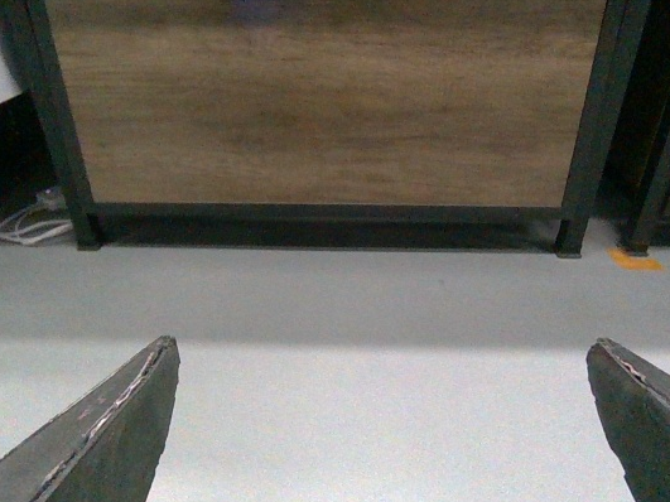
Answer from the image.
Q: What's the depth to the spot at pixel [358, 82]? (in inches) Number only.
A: 34.2
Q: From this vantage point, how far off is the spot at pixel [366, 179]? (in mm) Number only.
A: 970
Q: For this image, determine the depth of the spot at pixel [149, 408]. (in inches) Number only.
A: 3.4
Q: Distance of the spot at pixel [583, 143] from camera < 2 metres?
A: Yep.
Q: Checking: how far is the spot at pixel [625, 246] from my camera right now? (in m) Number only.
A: 1.087
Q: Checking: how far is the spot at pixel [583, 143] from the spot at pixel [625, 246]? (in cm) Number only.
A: 31.6
